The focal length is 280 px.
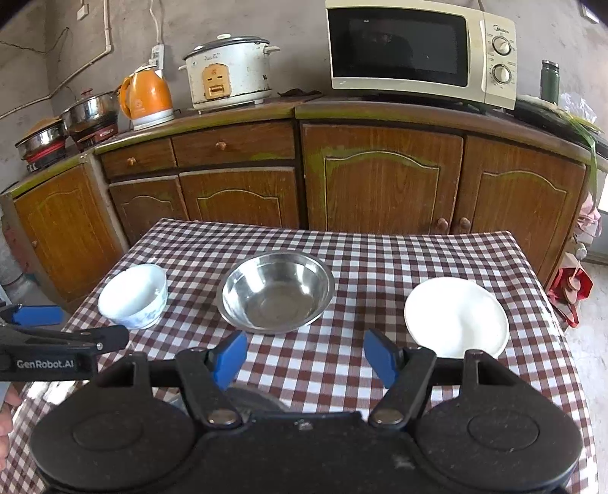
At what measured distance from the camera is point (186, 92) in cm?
103.3

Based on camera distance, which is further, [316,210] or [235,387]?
[316,210]

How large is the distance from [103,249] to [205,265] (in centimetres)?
76.7

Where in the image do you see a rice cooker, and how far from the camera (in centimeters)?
(228,72), 64.2 centimeters

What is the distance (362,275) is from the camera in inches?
18.58

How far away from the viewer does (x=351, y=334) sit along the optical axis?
383mm

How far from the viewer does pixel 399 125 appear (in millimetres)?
529

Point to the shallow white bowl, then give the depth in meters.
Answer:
[456, 317], 0.367 meters

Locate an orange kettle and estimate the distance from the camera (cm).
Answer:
(146,95), 73.0 cm

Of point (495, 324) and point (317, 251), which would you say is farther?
point (317, 251)

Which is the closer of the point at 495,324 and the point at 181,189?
the point at 495,324

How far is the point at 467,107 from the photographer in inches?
21.40

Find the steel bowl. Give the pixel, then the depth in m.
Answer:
(276,293), 0.453 m

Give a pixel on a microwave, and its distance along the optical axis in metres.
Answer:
(418, 49), 0.461 metres

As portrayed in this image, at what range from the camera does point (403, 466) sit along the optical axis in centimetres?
4.0

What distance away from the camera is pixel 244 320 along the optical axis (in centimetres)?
39.1

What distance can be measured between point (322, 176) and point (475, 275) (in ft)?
1.348

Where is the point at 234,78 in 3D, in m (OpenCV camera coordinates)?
(-0.203, -0.535, 0.657)

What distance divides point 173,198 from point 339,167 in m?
0.530

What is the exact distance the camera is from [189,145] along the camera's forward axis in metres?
0.691

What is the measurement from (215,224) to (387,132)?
18.14 inches

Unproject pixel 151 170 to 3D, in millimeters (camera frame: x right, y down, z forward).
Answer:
(-490, -306, 768)
